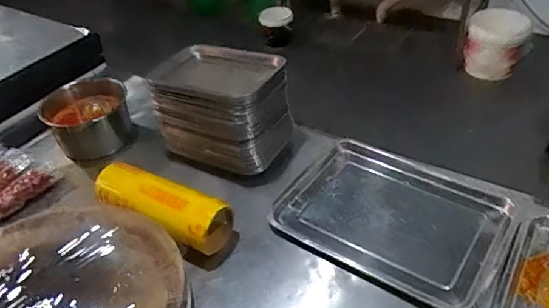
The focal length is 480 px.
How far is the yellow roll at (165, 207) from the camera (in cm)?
87.5
